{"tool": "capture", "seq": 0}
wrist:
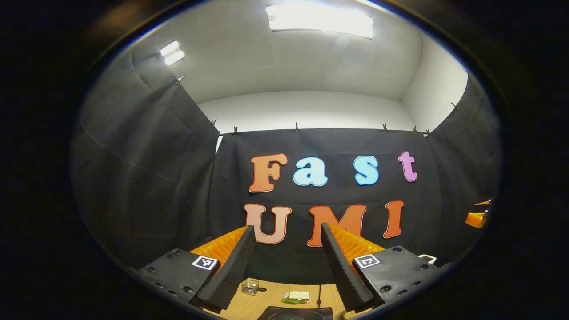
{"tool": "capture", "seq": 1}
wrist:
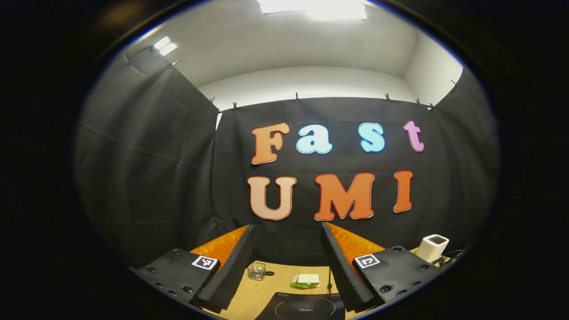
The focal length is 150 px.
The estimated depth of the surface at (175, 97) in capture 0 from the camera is 57.4 cm.
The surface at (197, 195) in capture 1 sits 68.4 cm from the camera.
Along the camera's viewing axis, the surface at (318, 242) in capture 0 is 63.4 cm out.
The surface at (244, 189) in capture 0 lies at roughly 85.7 cm from the camera.
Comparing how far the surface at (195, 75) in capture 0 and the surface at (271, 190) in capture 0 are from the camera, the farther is the surface at (195, 75) in capture 0.
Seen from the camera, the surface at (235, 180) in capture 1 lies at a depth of 84.1 cm.
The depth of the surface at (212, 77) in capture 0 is 171.5 cm.
